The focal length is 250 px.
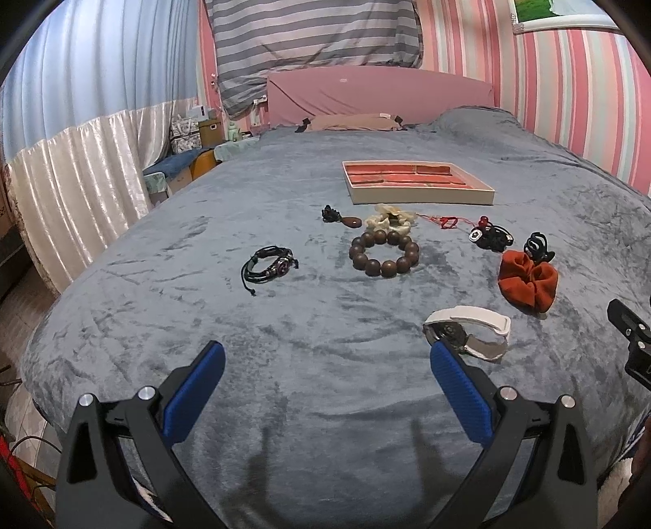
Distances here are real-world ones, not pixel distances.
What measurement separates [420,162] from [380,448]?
0.701 metres

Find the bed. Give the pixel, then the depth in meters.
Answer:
[203,227], 0.436 meters

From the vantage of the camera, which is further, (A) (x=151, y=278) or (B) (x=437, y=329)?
(A) (x=151, y=278)

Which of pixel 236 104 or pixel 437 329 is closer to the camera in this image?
pixel 437 329

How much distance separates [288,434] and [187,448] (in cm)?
8.5

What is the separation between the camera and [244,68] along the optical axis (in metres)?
1.574

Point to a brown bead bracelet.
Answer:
(383, 254)

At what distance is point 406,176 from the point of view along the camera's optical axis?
62.1cm

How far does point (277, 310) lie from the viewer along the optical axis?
0.260m

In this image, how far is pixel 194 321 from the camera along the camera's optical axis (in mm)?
246

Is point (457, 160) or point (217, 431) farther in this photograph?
point (457, 160)

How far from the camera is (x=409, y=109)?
1.670m

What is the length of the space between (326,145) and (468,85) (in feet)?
5.463

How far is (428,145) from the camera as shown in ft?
3.381

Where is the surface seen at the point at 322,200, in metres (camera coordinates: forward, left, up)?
(0.506, 0.009, 0.138)

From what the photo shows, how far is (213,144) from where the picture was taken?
1.905 meters

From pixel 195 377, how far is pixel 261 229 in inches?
13.91

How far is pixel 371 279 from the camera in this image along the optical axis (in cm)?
29.2

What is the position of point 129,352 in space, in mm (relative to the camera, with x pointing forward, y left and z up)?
(203, 221, -95)

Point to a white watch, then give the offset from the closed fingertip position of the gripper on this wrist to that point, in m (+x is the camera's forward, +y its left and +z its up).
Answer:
[467,332], offset (0.085, -0.140, -0.030)

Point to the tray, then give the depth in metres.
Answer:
(423,198), 0.465 metres

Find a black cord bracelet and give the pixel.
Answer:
[267,265]
